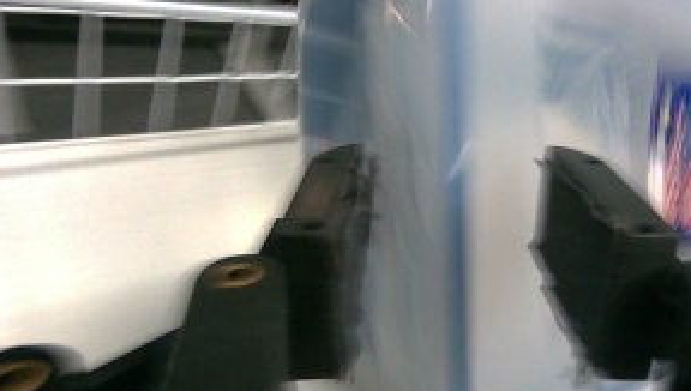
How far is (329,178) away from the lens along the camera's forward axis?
0.313ft

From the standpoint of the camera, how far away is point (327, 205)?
8.6 centimetres

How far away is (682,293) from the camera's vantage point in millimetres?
66

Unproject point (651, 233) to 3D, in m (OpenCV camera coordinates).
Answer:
(0.044, 0.006, 0.070)

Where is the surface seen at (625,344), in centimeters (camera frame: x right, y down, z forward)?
(4.4, 2.3, 7.8)

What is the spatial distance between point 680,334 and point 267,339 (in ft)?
0.18

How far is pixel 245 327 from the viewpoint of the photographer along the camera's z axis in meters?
0.06

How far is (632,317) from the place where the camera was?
76mm

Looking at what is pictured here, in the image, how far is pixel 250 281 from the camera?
0.07m

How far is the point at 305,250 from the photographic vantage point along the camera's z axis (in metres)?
0.08

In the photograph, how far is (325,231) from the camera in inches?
3.11

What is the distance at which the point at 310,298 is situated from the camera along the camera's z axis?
0.265ft

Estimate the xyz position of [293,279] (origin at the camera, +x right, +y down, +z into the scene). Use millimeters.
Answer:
(-7, 12, 80)
